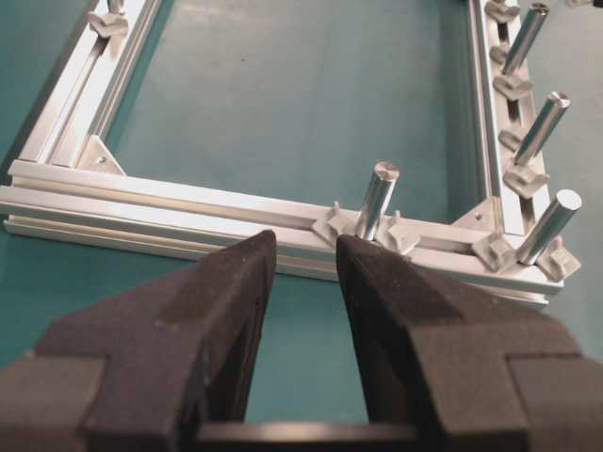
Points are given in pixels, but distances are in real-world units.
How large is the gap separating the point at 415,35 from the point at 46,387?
456 mm

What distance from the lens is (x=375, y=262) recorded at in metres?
0.12

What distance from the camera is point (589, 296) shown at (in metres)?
0.35

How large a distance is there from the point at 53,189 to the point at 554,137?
1.098 feet

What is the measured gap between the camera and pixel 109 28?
39.0 centimetres

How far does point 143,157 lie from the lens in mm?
372

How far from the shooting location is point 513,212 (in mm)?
346

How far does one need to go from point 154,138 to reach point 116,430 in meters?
0.34

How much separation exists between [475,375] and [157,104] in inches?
14.25

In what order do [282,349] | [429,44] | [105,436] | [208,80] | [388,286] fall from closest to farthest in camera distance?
[105,436] < [388,286] < [282,349] < [208,80] < [429,44]

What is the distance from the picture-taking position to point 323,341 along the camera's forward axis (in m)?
0.32

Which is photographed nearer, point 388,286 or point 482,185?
point 388,286

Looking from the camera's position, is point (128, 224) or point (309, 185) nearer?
point (128, 224)

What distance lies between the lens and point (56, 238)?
33.0 cm

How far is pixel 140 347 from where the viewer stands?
7.4 centimetres

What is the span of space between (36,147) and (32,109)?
2.45 inches

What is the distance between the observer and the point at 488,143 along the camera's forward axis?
15.21 inches

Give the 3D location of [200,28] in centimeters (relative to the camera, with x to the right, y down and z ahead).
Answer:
(-6.8, -14.5, 44.9)

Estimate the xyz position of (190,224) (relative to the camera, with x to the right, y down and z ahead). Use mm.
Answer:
(-54, 1, 321)

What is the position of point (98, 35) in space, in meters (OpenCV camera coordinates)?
(-0.126, -0.123, 0.392)

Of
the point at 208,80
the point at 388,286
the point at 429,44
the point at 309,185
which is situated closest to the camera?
the point at 388,286
